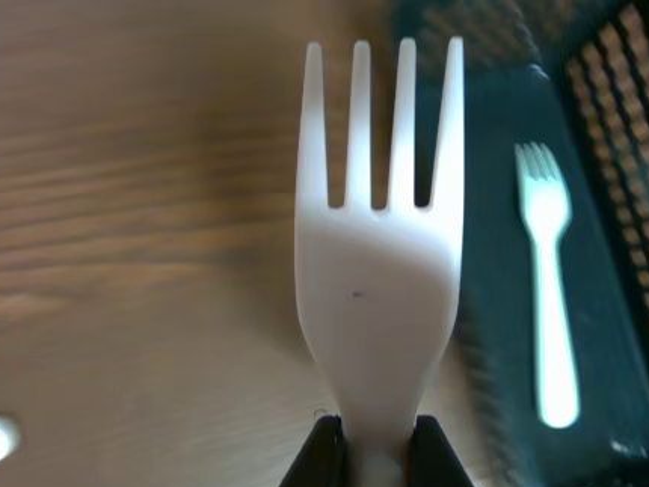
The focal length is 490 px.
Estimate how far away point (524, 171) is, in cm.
28.2
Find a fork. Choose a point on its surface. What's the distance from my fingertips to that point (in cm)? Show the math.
Where the fingertips would meet: pixel (364, 445), depth: about 9.5 cm
Fork: pixel (545, 202), depth: about 28.0 cm
Ahead = object depth - fingertip depth = 28.0 - 9.5 = 18.5 cm
Right of the fingertips: about 10.2 cm
Down from the fingertips: about -7.4 cm
Straight-line distance = sqrt(ahead^2 + right^2 + down^2) = sqrt(18.5^2 + 10.2^2 + (-7.4)^2) = 22.4 cm
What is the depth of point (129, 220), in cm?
26.3
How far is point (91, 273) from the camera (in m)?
0.26
